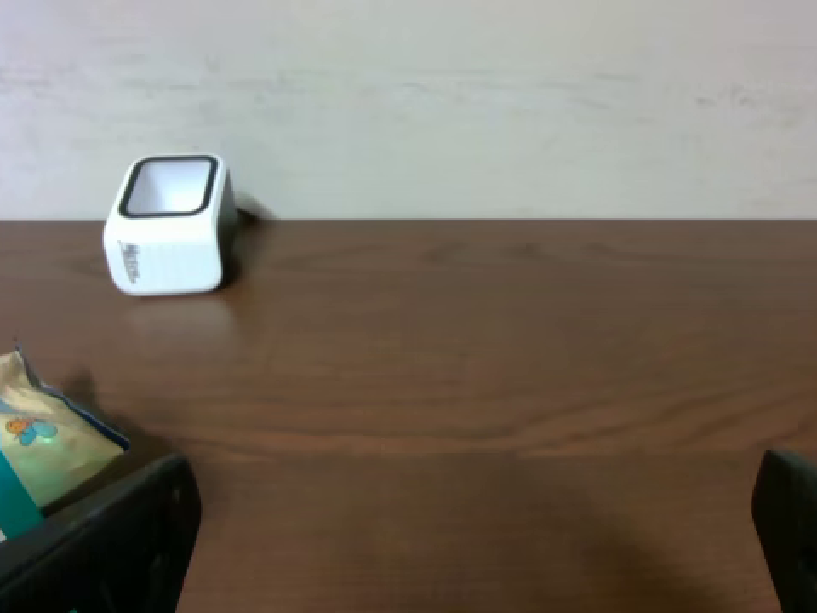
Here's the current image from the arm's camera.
1. Robot, how far are your fingertips from the yellow snack bag @ x=57, y=450?
A: 42.0 centimetres B: 24.3 centimetres
B: 24.3 centimetres
